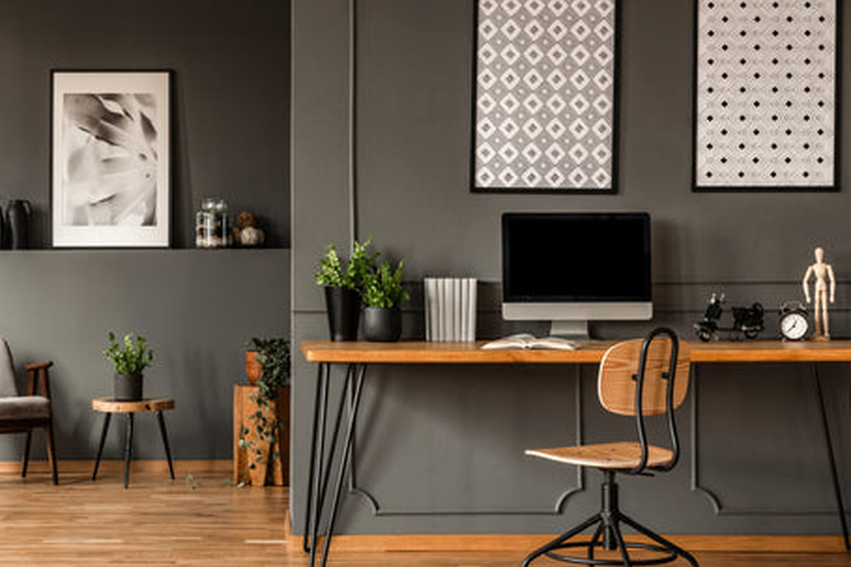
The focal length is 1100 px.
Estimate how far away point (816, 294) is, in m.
4.469
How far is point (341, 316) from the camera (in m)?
4.406
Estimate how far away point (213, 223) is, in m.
6.762
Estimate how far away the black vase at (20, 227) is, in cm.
678.5
